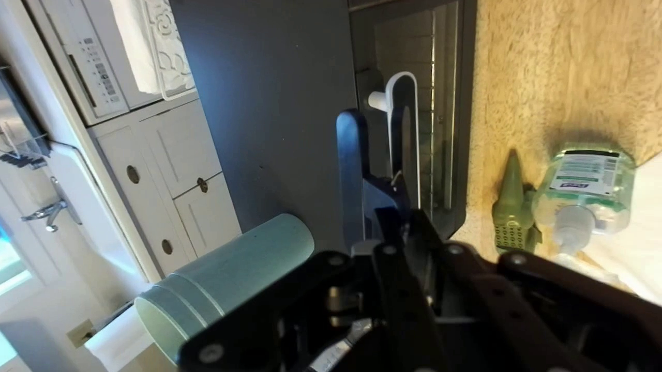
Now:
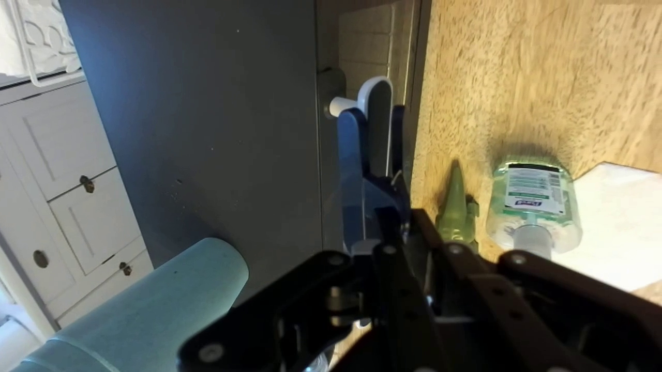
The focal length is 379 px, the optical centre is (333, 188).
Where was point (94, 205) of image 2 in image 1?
[207, 203]
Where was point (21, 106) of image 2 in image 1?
[156, 120]
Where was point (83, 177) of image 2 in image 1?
[199, 179]
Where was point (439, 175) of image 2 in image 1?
[498, 164]
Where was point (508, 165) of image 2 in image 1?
[564, 152]
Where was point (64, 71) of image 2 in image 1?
[184, 88]
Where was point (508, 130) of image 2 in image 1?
[564, 117]
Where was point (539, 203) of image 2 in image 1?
[585, 185]
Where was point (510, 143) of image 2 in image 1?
[567, 130]
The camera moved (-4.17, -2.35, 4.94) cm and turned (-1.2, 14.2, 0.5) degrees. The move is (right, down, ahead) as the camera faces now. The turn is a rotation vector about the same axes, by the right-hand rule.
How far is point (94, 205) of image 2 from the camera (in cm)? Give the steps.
Match in image 1: (207, 203)
Lens distortion: small
With the camera's turn undone = (207, 203) rotated by (1.2, -14.2, -0.5) degrees = (91, 198)
Disparity in y = 198 − 205 = -7 px, too small to triangulate
Depth by eye ≈ 140.4 cm
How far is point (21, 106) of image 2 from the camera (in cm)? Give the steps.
Match in image 1: (156, 120)
Lens distortion: small
With the camera's turn undone = (156, 120) rotated by (1.2, -14.2, -0.5) degrees = (22, 102)
Disparity in y = 102 − 106 = -4 px, too small to triangulate
Depth by eye ≈ 114.7 cm
